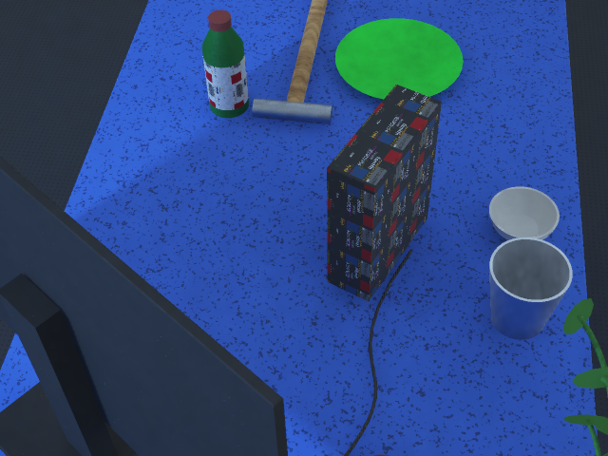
Tell me the distance from the viewpoint to the bottle at pixel <225, 66>.
A. 143.7 inches B. 83.6 inches C. 48.6 inches
C
Need depth of the plate at pixel <398, 57> from the camera.
A. 28.4 inches B. 54.2 inches
B
Give the depth of the bowl at pixel <523, 213> relative to the camera.
A. 66.6 inches B. 46.2 inches C. 138.5 inches D. 96.0 inches
B
How much farther into the scene does point <6, 123> lie than the hammer at pixel <300, 80>?
A. 25.3 inches B. 43.6 inches
B
Estimate how far from the lens point <110, 419> is.
A. 24.7 inches B. 12.4 inches C. 17.5 inches D. 34.7 inches
D
Which has the larger depth value, point <215, 29> or point <324, 428>?
A. point <215, 29> B. point <324, 428>
A
Looking at this photo, would you say point <493, 309> is nearer to the camera than point <35, 314>?
A. No B. Yes
A
Estimate the distance from the camera to point <43, 345>.
A. 7.1 inches B. 3.4 inches C. 30.1 inches D. 14.6 inches
C
